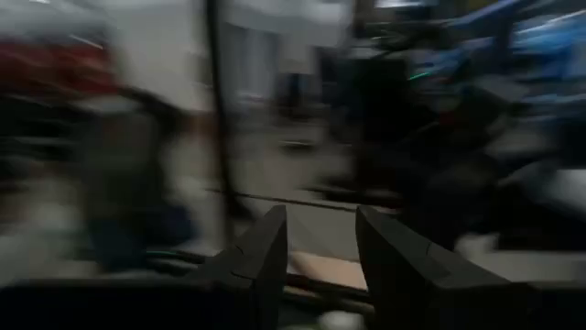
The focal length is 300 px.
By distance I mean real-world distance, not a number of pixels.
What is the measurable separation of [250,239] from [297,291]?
0.624m

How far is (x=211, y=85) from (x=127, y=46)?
289.1cm

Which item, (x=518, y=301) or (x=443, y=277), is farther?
(x=443, y=277)

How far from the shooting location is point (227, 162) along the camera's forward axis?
560 millimetres

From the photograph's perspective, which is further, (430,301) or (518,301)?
(430,301)

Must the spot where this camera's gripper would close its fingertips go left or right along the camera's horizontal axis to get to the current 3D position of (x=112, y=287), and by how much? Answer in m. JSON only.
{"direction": "left", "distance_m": 0.033}

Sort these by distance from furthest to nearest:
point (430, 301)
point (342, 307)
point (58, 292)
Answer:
1. point (342, 307)
2. point (430, 301)
3. point (58, 292)

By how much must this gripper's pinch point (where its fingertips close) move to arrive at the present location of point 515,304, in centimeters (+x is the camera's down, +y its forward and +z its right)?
(0.0, -7.0, 1.9)

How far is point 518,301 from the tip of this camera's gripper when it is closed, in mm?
73

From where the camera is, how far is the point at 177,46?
111.27 inches

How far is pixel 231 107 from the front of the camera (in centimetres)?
53.8

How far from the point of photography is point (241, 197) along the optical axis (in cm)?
59.2

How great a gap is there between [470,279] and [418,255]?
0.040 ft

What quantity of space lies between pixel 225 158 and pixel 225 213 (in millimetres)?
114

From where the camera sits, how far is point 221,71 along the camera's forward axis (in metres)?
0.510

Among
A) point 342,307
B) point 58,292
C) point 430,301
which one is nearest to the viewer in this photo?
point 58,292

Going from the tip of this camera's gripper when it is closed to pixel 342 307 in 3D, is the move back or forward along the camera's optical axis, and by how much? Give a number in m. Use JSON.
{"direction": "forward", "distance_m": 0.477}

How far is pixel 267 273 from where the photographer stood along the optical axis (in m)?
0.073

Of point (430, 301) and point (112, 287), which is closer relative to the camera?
point (112, 287)

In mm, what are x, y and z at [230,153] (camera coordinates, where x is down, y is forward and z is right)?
(-25, 559, -121)

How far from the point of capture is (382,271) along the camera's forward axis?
8.3 cm

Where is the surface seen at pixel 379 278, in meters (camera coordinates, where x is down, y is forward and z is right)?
(0.031, 0.084, 0.024)

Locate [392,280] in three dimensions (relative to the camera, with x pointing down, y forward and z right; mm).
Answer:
(29, 76, 25)

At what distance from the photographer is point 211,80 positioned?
514 millimetres

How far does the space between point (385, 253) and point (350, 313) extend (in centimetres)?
56.4

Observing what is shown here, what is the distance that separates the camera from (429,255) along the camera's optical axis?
0.069 m

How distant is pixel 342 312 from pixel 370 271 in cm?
55.4
